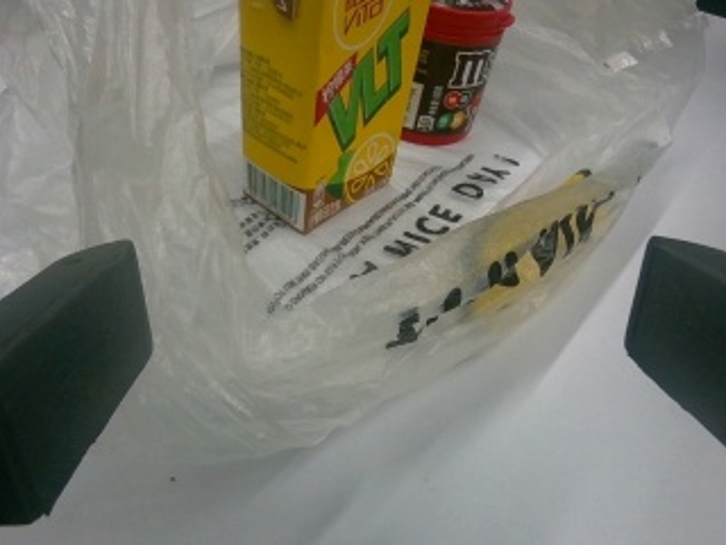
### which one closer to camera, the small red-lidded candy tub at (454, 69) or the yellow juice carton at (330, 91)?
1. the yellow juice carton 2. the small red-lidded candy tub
1

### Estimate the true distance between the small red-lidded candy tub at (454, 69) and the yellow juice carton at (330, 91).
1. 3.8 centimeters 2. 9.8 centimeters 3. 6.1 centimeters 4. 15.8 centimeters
2

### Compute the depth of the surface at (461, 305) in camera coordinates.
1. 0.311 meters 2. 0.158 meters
2

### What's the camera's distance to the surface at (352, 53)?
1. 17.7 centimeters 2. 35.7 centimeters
1

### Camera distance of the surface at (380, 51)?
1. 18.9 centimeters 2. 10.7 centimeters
1

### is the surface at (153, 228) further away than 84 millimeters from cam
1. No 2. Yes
2

